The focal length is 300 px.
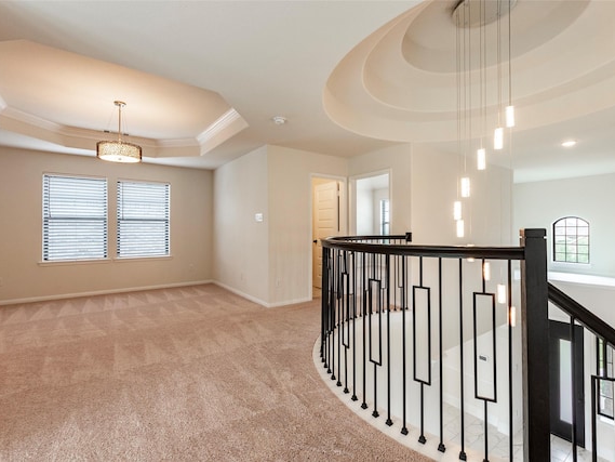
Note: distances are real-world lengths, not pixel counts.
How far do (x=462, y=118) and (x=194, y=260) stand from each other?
18.7ft

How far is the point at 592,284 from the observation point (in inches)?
226

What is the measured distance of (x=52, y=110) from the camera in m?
4.02

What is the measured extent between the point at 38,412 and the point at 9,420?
0.15m

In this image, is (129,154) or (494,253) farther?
(129,154)

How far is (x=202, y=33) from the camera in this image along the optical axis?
2036mm

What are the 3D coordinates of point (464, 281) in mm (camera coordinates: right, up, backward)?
(2832, -923, -5456)

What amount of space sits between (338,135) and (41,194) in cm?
512

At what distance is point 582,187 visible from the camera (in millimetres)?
7264

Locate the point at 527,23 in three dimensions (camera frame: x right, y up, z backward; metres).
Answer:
(2.03, 1.92, -2.80)

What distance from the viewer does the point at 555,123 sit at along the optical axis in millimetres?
3848

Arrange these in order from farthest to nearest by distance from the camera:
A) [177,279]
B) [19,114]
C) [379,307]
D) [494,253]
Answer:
[177,279], [19,114], [379,307], [494,253]

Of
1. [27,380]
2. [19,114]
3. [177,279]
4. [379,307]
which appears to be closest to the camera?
[379,307]

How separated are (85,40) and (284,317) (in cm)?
348

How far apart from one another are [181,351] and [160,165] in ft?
14.2

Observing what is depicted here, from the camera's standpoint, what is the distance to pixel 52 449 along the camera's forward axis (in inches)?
67.1

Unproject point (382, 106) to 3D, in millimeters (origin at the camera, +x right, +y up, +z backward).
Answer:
(990, 1659, -3997)

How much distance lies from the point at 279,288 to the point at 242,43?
135 inches

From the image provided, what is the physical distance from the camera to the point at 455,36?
2974 mm

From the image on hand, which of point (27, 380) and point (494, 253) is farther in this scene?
point (27, 380)

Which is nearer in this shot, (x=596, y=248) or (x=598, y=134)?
(x=598, y=134)

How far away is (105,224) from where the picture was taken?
559cm

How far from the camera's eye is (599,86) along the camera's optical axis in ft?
11.1
